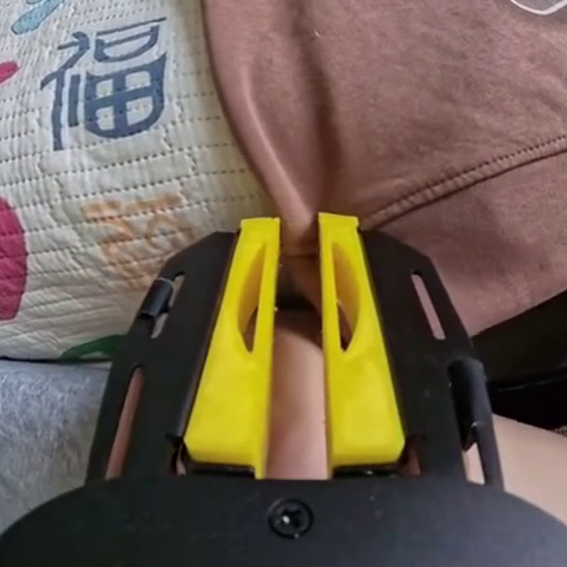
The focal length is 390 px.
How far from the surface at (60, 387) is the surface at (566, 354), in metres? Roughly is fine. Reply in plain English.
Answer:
The distance separating the surface at (566, 354) and the surface at (60, 387) is roughly 1.04 metres.
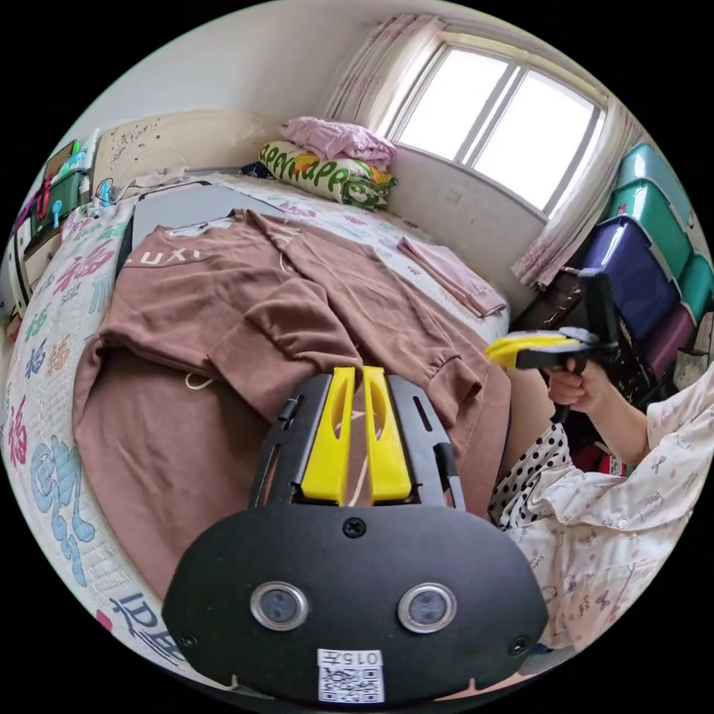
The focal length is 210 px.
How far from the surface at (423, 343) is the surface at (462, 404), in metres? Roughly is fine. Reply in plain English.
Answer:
The distance separating the surface at (462, 404) and the surface at (423, 343) is roughly 0.16 metres.
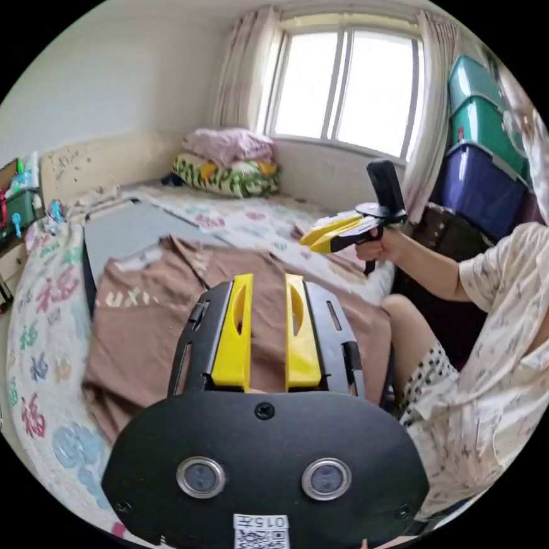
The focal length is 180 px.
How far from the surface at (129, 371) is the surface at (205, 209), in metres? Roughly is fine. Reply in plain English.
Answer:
The distance separating the surface at (205, 209) and the surface at (129, 371) is roughly 1.29 metres.
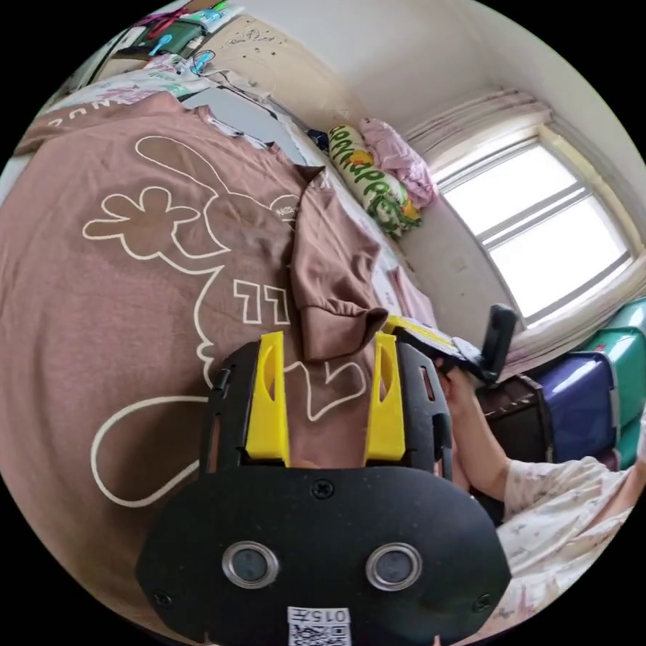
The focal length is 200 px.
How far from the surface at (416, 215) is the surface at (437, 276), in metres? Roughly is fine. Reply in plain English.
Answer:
The distance separating the surface at (437, 276) and the surface at (416, 215) is roughly 0.68 metres.
